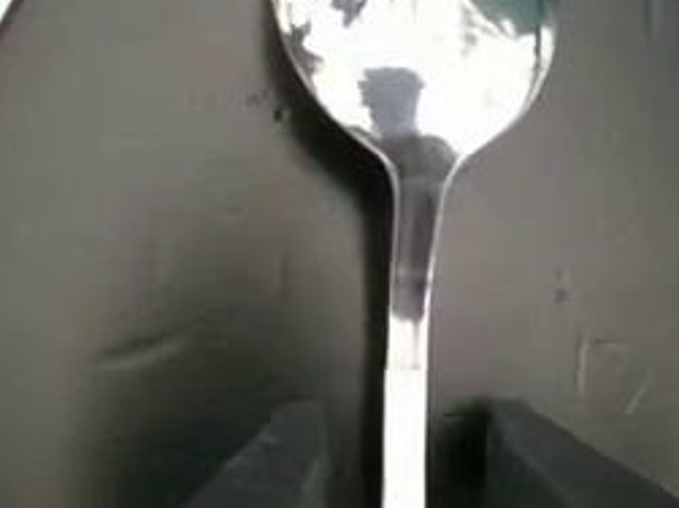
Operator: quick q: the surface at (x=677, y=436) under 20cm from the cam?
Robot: Yes
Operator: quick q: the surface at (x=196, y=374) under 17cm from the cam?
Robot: Yes
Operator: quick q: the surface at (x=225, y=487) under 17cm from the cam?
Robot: Yes
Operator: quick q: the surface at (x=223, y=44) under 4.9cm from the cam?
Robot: No
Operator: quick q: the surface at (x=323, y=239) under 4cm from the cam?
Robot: No
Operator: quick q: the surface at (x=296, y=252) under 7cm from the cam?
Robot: No
